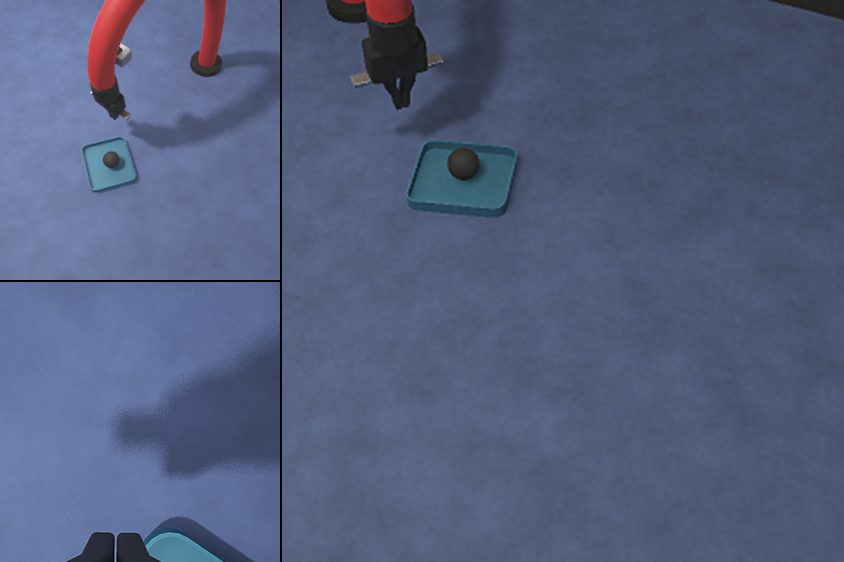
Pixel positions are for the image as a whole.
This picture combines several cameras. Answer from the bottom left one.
What is the depth value of the spot at (38,430), in centimeters? Just the number.
23.7
Estimate how far from the lens the spot at (75,336) is. (Unit: centimeters) Just the number.
24.3
Length of the straight line joining the spot at (269,429) and the spot at (196,311), in centimeters? Just the number.
7.5
how far is it the spot at (80,412) to the spot at (65,306)
(Unit: centimeters) Just the number.
5.9
